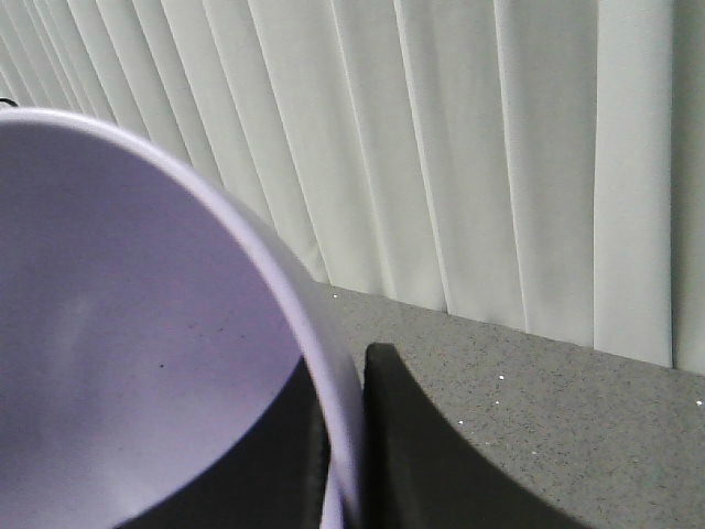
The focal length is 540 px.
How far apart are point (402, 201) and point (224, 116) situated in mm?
397

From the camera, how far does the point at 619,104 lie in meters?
0.580

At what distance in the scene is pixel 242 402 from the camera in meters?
0.166

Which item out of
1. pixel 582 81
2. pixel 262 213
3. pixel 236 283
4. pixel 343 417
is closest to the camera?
pixel 343 417

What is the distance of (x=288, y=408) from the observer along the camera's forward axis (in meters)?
0.088

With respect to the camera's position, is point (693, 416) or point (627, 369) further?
point (627, 369)

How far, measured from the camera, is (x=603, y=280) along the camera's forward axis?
0.694 m

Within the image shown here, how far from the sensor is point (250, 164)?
3.473ft

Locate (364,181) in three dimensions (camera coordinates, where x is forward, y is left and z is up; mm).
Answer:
(921, -21, 111)

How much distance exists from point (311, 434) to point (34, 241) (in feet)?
0.395

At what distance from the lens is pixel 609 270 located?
0.681 m

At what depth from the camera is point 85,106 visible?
1265mm

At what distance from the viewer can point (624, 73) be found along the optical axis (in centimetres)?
56.3

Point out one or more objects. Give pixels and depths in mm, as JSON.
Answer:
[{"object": "lavender bowl", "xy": [120, 331], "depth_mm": 177}]

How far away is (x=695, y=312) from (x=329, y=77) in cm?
57.9

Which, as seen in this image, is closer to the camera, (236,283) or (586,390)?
(236,283)

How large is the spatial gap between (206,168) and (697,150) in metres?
0.859

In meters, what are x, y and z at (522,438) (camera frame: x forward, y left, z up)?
(0.644, -0.201, -0.226)
